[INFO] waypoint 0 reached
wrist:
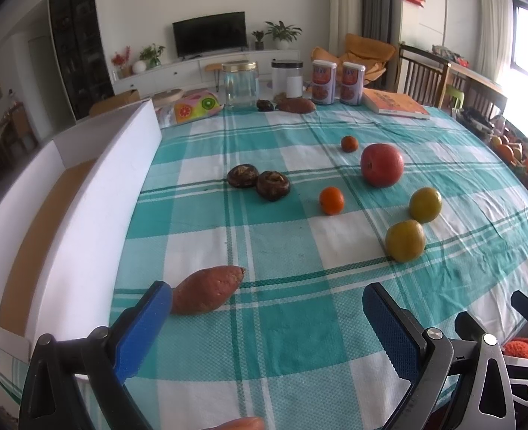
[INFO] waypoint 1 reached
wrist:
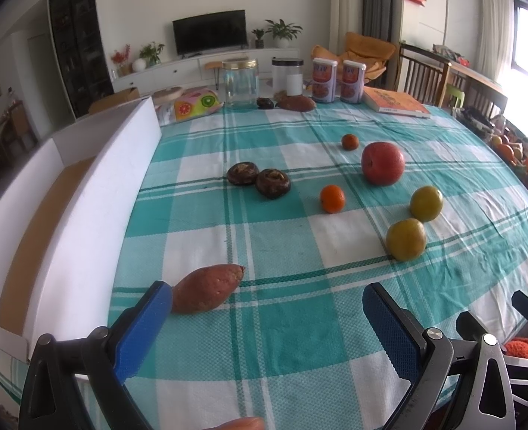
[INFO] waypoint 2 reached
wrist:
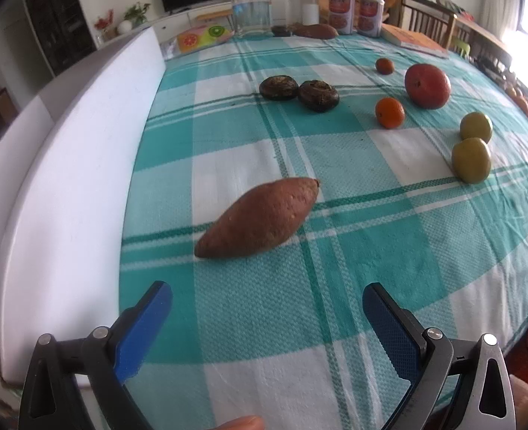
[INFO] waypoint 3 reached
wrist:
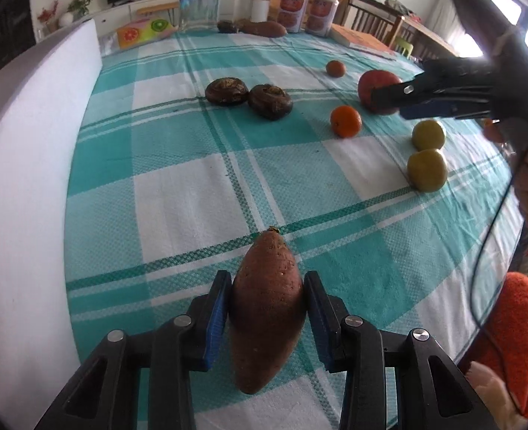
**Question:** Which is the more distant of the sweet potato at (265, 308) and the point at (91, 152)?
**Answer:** the point at (91, 152)

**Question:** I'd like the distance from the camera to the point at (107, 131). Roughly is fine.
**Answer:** 19 centimetres

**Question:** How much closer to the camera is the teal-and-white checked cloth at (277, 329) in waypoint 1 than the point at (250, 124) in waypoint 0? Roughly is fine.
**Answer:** 29 centimetres

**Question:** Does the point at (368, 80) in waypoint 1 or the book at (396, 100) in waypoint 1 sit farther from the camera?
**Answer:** the point at (368, 80) in waypoint 1

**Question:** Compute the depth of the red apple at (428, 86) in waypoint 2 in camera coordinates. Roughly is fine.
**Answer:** 20 centimetres

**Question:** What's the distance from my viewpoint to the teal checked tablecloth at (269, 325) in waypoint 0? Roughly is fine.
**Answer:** 20 centimetres

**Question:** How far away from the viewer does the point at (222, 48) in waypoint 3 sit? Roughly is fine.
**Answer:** 32 centimetres

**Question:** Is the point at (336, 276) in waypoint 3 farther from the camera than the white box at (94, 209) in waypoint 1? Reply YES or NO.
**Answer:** NO

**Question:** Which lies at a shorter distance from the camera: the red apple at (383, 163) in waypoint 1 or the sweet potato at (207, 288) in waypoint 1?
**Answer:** the sweet potato

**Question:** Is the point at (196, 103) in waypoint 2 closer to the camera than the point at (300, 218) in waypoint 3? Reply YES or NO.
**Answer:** NO

